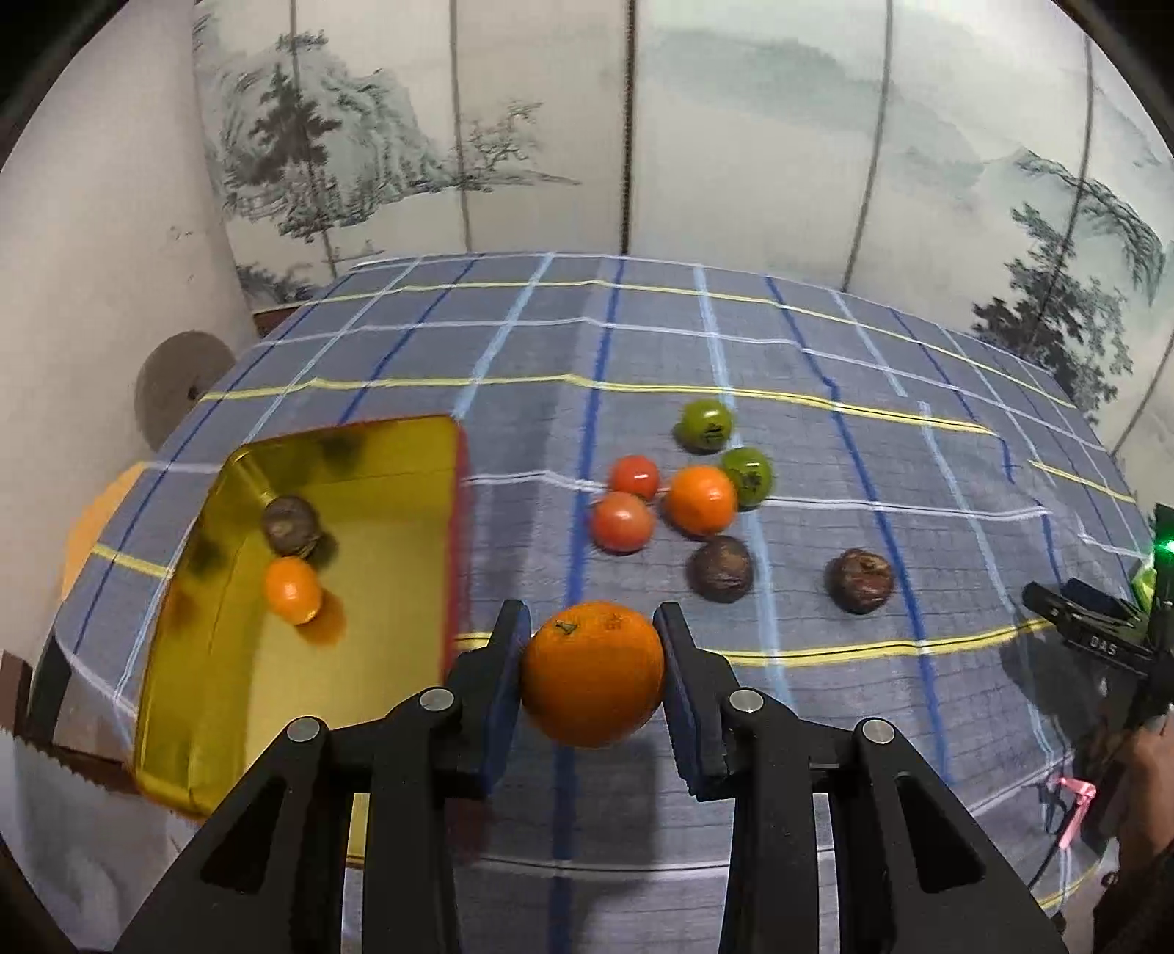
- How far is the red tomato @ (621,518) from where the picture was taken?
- 23.3 cm
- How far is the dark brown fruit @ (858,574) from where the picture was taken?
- 21.5 cm
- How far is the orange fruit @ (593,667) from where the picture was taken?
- 9.3 cm
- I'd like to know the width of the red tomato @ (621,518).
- 3.3 cm
